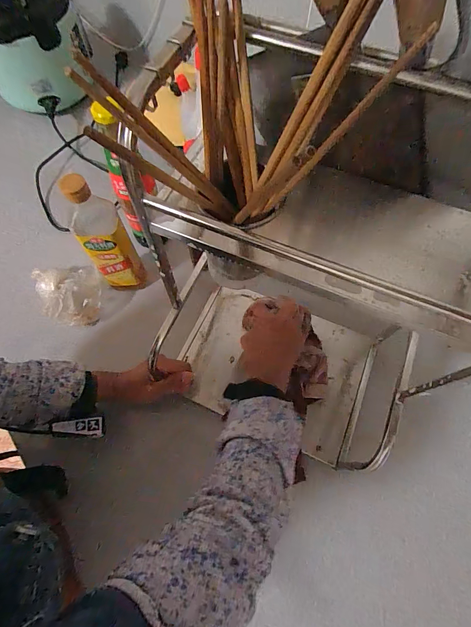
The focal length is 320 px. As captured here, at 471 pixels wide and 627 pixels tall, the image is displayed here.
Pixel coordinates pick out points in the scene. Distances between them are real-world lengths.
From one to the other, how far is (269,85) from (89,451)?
524 mm

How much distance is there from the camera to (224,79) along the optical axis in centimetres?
23.9

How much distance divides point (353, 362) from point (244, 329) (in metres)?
0.186

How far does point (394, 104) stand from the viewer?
8.55 inches

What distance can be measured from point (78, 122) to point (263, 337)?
27.45 inches

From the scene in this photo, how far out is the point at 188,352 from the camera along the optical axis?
540 mm

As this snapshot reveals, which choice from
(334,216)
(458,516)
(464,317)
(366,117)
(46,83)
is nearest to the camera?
(464,317)

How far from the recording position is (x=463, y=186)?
262 mm

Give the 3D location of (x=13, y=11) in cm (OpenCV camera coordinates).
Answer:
(-42.2, -57.5, 61.2)

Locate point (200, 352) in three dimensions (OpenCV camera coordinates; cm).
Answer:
(-5.8, 6.5, 54.0)

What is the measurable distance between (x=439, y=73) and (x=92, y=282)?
1.724 ft

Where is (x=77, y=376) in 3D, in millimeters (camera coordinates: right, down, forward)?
(-212, 85, 433)

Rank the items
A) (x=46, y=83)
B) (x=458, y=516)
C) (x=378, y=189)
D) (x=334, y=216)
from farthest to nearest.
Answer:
(x=46, y=83), (x=458, y=516), (x=334, y=216), (x=378, y=189)

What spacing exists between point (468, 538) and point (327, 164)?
555 mm

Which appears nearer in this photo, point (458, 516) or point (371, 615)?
point (371, 615)

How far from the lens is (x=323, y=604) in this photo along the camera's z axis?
1.379 ft

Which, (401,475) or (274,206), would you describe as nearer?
(274,206)

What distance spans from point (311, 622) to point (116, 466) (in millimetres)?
329

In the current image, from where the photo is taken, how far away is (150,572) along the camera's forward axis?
0.221 meters

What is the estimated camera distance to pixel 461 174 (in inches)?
10.05

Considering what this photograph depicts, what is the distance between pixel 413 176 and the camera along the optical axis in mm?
264

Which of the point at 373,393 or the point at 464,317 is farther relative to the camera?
the point at 373,393

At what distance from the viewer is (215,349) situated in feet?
1.774
